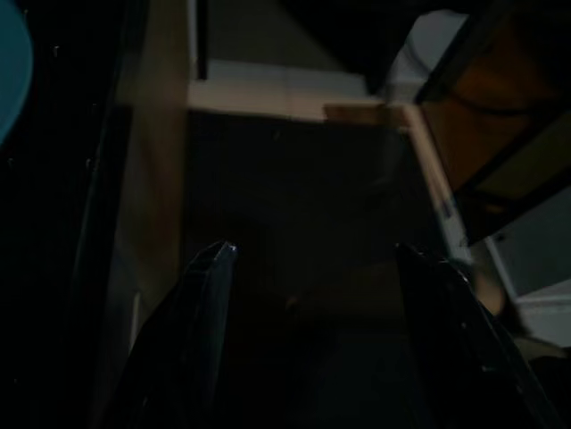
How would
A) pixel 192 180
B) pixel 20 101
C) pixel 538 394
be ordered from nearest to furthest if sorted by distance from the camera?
1. pixel 538 394
2. pixel 20 101
3. pixel 192 180

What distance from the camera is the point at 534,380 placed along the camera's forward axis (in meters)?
0.064

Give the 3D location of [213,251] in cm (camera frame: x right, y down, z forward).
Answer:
(-2.2, 1.2, 10.9)

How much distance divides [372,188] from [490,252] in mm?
388

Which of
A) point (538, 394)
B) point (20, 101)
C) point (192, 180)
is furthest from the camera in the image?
point (192, 180)

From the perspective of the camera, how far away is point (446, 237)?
954mm

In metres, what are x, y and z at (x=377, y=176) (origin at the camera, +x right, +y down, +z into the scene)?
(0.260, -0.100, 1.051)

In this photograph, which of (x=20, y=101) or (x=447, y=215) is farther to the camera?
(x=447, y=215)

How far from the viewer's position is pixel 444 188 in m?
1.065

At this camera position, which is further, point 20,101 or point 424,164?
point 424,164

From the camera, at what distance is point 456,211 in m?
1.016

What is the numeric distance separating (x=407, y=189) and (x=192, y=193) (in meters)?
0.595

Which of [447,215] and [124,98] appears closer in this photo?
[124,98]

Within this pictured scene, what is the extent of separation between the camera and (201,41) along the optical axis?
1098 mm

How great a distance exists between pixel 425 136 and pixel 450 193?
8.74 inches

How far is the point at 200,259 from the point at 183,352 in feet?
0.123

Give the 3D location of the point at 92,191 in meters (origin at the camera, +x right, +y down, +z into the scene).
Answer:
(-0.085, -0.008, 0.158)

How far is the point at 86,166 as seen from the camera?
0.530 ft

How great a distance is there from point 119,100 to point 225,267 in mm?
138

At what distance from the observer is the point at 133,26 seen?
0.235 meters

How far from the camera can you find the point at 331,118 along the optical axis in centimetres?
116.7

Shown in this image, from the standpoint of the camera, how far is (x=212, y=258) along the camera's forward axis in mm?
98
